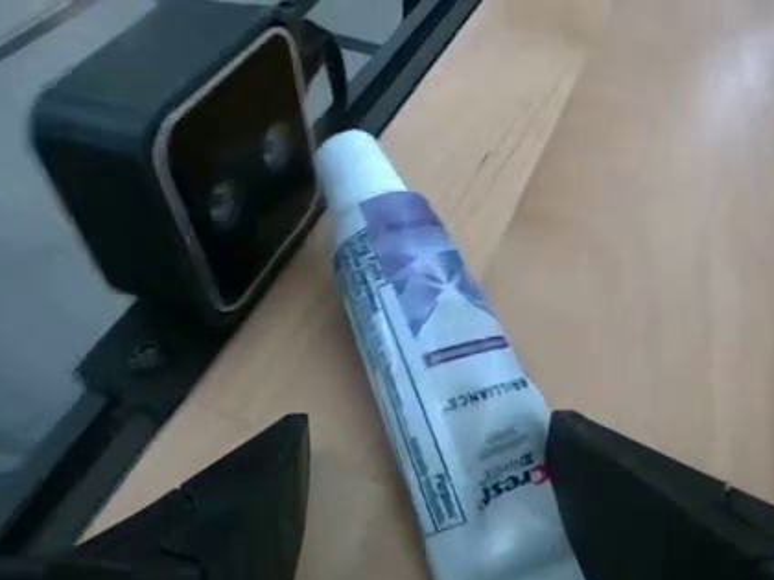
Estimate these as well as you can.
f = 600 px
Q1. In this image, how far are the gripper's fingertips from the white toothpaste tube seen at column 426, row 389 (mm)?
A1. The white toothpaste tube seen at column 426, row 389 is 15 mm away.

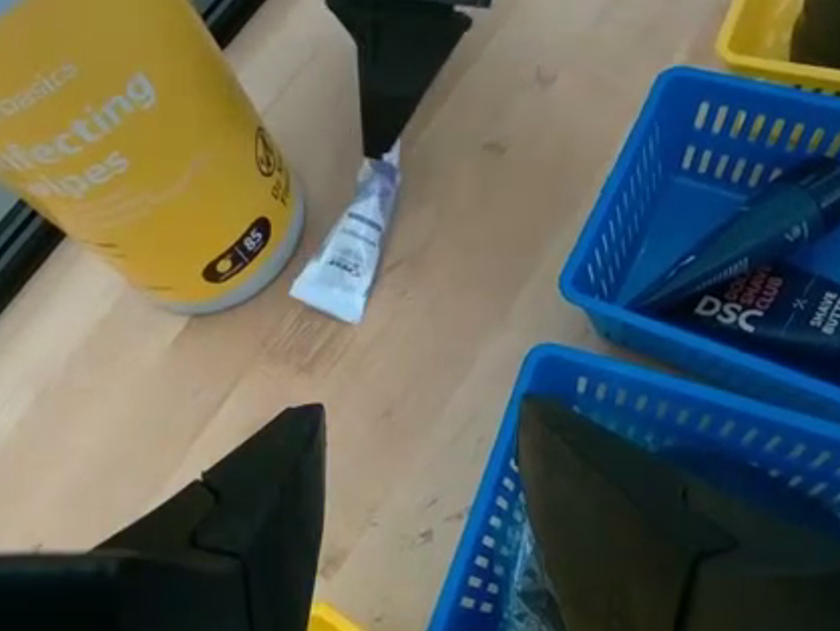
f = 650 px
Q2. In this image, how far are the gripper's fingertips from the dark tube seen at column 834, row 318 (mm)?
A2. The dark tube seen at column 834, row 318 is 213 mm away.

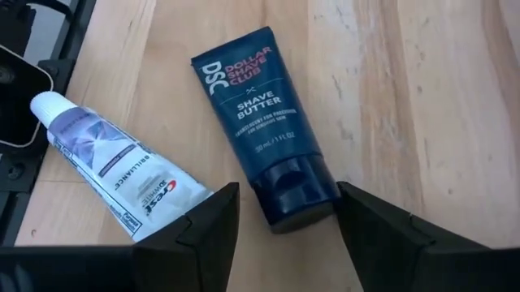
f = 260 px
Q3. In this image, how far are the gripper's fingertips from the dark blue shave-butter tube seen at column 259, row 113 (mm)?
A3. The dark blue shave-butter tube seen at column 259, row 113 is 35 mm away.

